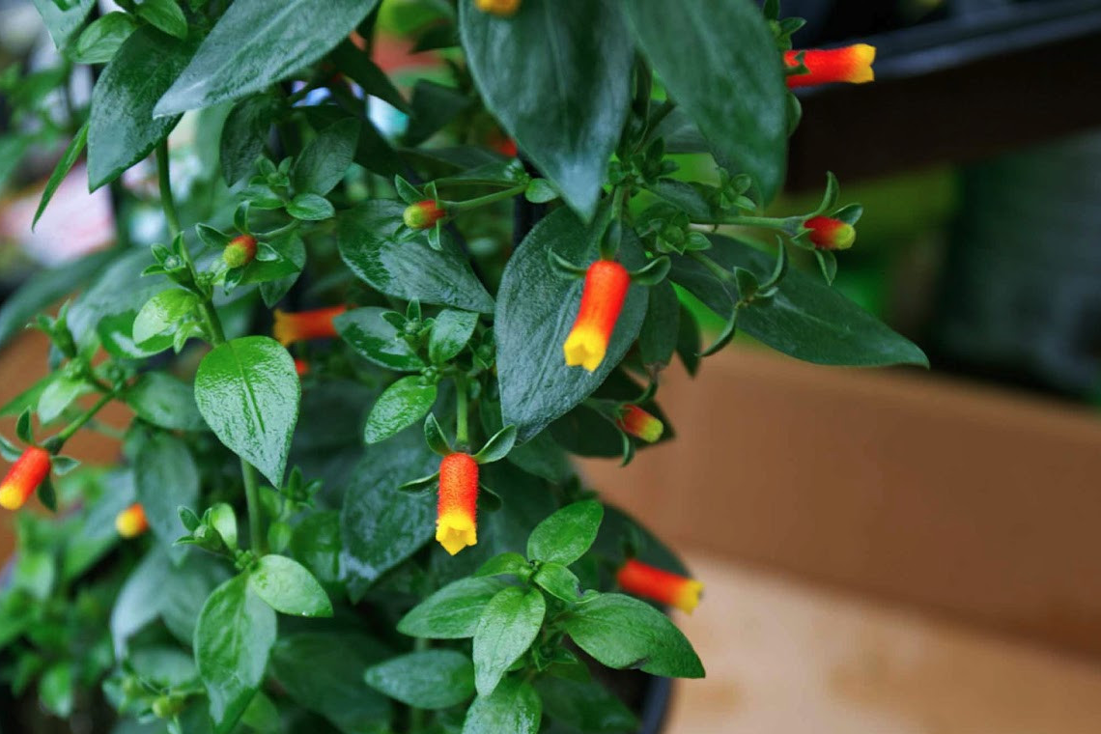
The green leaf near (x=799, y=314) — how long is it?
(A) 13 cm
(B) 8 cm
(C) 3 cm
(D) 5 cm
D

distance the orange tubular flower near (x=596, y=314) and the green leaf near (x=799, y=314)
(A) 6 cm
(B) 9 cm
A

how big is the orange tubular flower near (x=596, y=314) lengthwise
2 cm

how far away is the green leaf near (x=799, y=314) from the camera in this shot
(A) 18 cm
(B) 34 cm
B

